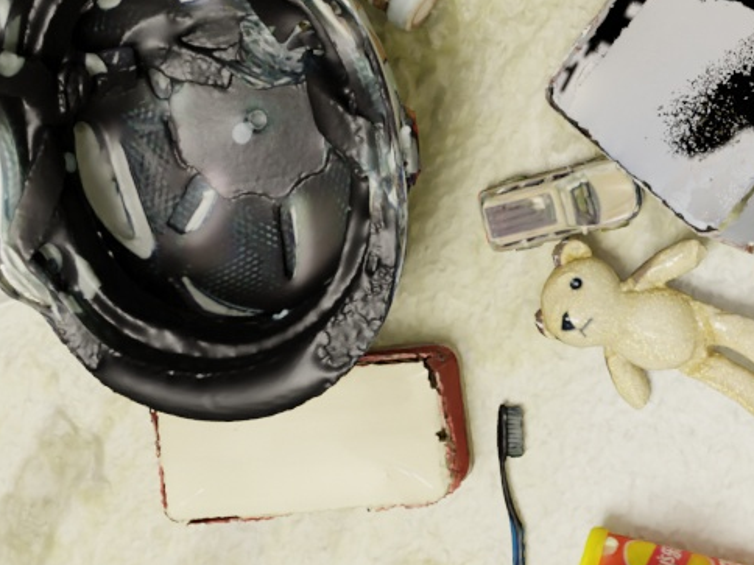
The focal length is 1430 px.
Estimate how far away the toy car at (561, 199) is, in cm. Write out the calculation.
Edges: (482, 225), (642, 189)
Physical size ≈ 9.0 cm
Size in the image = sqrt((642 - 482)^2 + (225 - 189)^2) = 164 px
Depth = focal length * physical size / size in the image = 1430 * 9.0 / 164 = 78.5 cm
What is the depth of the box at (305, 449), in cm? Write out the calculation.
Edges: (155, 453), (467, 421)
Physical size ≈ 17.4 cm
Size in the image = sqrt((467 - 155)^2 + (453 - 421)^2) = 314 px
Depth = focal length * physical size / size in the image = 1430 * 17.4 / 314 = 79.2 cm
